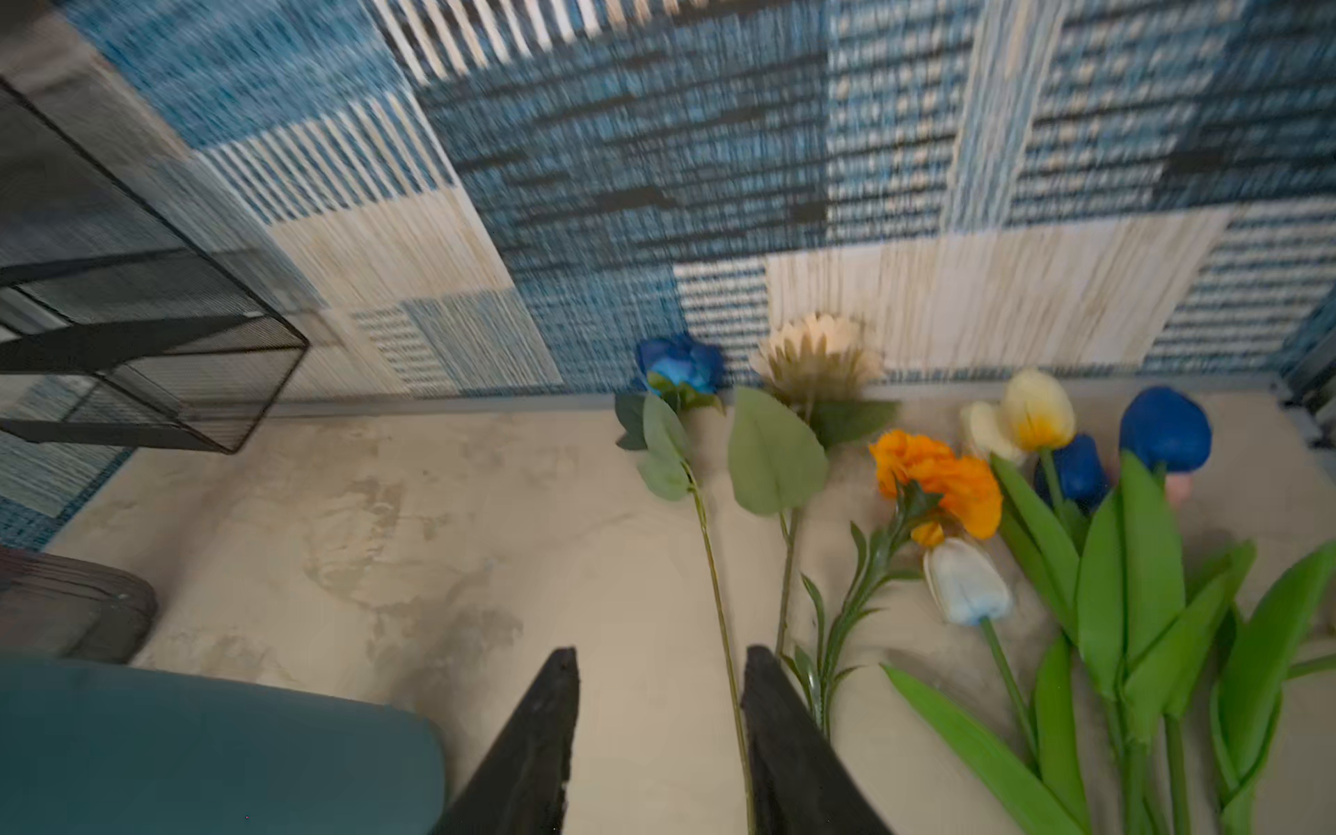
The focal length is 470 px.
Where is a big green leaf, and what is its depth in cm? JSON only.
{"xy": [776, 456], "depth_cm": 34.1}
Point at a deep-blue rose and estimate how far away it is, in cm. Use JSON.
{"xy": [689, 360], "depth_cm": 38.5}
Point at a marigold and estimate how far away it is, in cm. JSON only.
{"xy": [920, 459], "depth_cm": 27.5}
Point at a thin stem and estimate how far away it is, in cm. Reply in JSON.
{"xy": [985, 624], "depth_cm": 24.6}
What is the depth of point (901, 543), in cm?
28.3
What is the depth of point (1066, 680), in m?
0.229
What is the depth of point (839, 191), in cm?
29.7
